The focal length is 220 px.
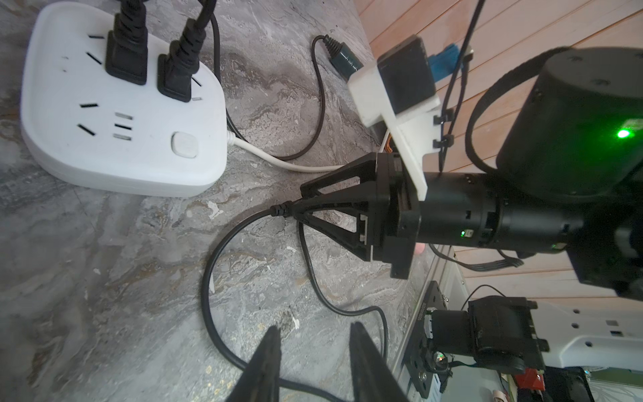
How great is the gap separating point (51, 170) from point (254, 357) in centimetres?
13.6

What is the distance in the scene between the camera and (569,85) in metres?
0.107

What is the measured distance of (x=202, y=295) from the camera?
6.25 inches

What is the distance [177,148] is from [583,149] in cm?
22.2

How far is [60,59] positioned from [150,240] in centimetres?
9.9

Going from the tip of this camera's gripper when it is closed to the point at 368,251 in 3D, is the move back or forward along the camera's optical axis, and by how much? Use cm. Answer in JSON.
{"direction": "forward", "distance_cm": 8.8}

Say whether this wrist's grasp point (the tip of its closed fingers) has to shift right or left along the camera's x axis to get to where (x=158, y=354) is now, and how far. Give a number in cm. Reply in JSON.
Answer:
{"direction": "left", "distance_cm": 9.5}

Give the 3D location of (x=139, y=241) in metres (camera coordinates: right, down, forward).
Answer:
(-0.111, 0.021, 0.142)

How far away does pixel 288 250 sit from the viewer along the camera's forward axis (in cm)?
22.4

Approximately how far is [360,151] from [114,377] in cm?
36.5

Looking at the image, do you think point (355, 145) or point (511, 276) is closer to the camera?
point (355, 145)

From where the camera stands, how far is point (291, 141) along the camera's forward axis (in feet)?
0.868

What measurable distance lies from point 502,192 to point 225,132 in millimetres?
205

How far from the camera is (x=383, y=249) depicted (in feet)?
0.557

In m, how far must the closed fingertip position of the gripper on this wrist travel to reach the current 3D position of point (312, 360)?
0.146

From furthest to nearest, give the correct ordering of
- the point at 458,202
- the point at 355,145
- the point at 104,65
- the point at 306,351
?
the point at 355,145, the point at 306,351, the point at 458,202, the point at 104,65

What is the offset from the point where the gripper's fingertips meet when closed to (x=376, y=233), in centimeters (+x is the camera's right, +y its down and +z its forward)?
(4.6, -3.0, 7.5)

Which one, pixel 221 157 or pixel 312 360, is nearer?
pixel 221 157

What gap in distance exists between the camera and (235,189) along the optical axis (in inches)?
7.82

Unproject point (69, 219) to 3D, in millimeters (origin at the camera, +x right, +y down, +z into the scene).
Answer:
(-135, 7, 123)

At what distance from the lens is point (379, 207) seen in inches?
6.39

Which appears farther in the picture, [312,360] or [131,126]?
[312,360]

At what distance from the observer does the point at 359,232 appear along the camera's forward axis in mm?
187

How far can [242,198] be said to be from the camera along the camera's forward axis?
201 mm

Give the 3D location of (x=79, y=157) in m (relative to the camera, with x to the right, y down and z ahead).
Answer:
(-0.114, -0.022, 0.109)

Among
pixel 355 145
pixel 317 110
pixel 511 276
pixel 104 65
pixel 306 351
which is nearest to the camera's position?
pixel 104 65

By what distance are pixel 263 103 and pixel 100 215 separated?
6.84 inches
